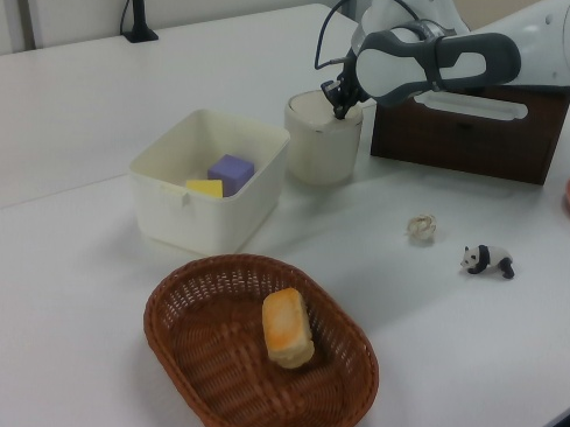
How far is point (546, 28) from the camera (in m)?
0.783
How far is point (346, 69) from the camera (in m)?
1.139
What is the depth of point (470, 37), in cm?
83.4
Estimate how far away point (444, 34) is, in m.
0.966
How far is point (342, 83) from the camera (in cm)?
115.6
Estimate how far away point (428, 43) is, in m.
0.875
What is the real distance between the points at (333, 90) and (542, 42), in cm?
44.9
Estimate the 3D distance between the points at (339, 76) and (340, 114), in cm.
10.7
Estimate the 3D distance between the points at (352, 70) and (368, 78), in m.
0.188
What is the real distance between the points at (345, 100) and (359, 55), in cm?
25.7
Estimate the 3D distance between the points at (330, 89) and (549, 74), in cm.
44.3
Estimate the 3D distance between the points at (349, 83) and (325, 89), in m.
0.040
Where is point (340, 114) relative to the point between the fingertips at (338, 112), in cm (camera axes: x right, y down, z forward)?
0.4, 0.6, -1.6
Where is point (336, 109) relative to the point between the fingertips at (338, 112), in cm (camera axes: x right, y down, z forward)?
-0.4, -0.4, -2.3
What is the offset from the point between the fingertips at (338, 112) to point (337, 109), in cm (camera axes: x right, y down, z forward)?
-0.2, -0.4, -2.7
